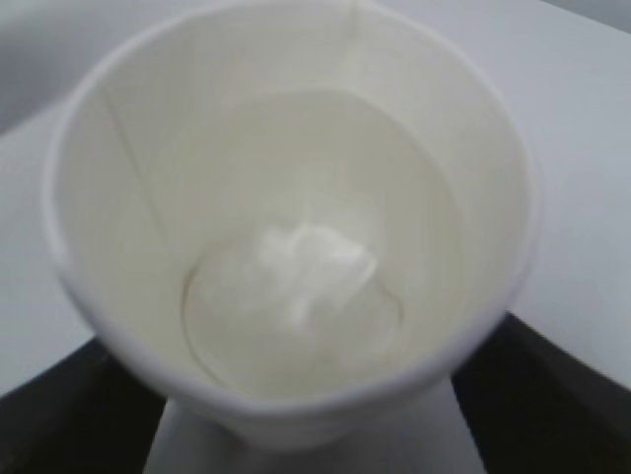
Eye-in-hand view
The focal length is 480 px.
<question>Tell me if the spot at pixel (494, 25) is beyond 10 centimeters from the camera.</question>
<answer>Yep.</answer>
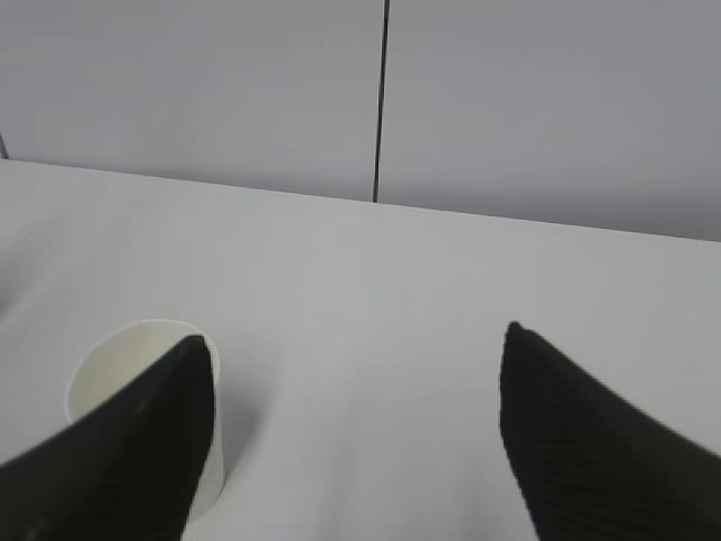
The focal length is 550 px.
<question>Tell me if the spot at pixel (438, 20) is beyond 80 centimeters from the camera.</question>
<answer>Nope.</answer>
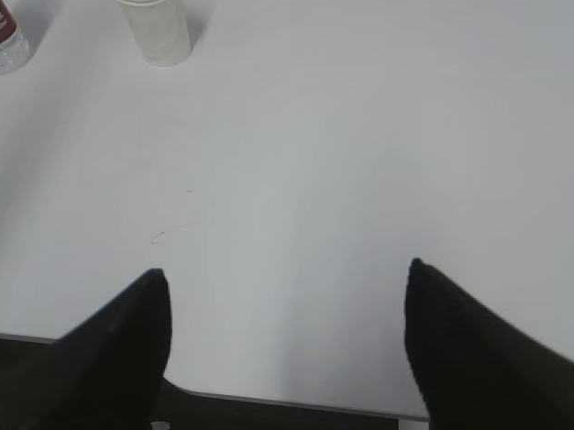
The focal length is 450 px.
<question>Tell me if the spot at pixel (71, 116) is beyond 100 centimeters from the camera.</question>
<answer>Nope.</answer>
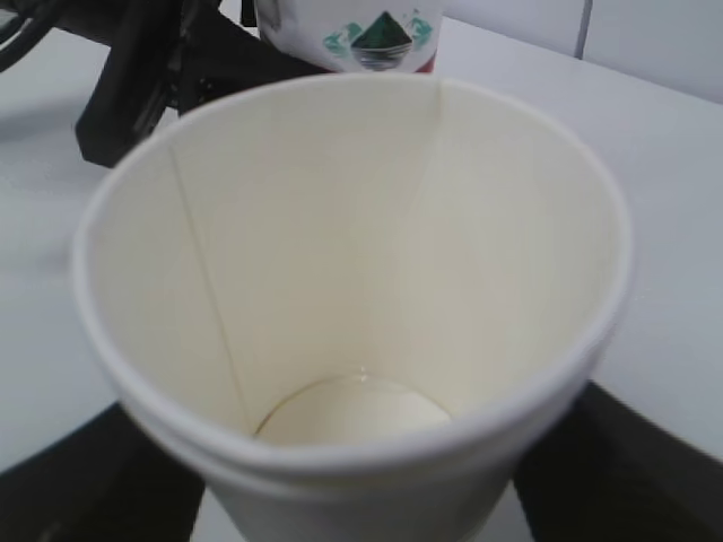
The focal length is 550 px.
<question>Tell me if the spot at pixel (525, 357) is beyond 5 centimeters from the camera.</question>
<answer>Yep.</answer>
